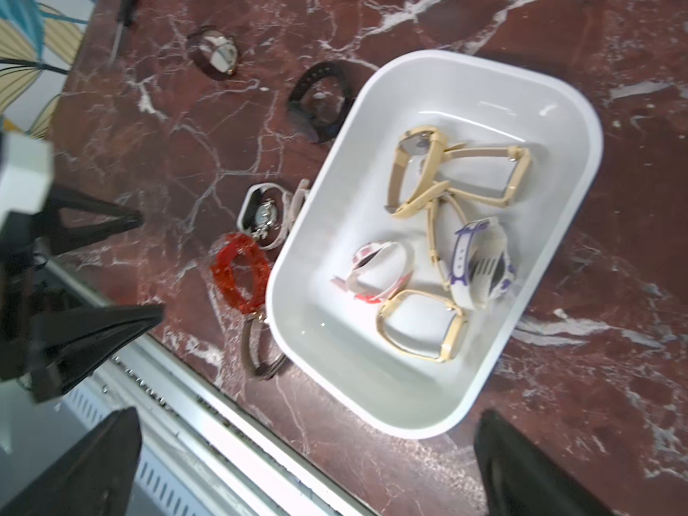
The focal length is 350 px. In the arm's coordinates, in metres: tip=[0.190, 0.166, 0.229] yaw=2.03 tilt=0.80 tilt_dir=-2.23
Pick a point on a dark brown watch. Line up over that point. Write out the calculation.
Dark brown watch: pixel (216, 51)
Where the gripper would land: (406, 356)
Offset right in the picture ≈ -0.200 m
Offset up in the picture ≈ 0.320 m
Picture right, in the arm's axes = (cos(yaw), sin(yaw)) = (cos(2.03), sin(2.03)) = (-0.443, 0.896)
Picture up, in the arm's axes = (-sin(yaw), cos(yaw)) = (-0.896, -0.443)
Move = offset right × picture right + offset up × picture up = -0.200 × (-0.443, 0.896) + 0.320 × (-0.896, -0.443) = (-0.198, -0.321) m
Goal = tip + move = (0.190, 0.166) + (-0.198, -0.321) = (-0.008, -0.155) m
Length of the move = √((-0.198)² + (-0.321)²) = 0.377 m
Lined up before moving (within 0.02 m)? 0.377 ≥ 0.02, so no
